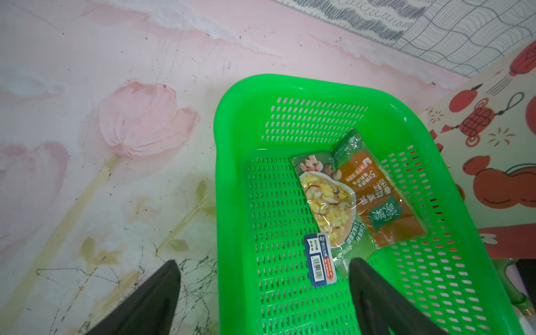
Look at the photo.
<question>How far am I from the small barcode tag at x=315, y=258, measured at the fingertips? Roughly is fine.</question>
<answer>about 16 cm</answer>
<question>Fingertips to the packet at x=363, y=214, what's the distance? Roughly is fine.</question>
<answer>about 21 cm</answer>
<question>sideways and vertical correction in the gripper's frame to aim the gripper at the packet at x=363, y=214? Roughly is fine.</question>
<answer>right 14 cm and down 9 cm</answer>
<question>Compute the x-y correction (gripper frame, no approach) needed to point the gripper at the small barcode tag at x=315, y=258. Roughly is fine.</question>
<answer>right 6 cm and down 12 cm</answer>
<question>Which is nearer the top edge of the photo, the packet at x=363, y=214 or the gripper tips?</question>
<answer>the packet at x=363, y=214</answer>
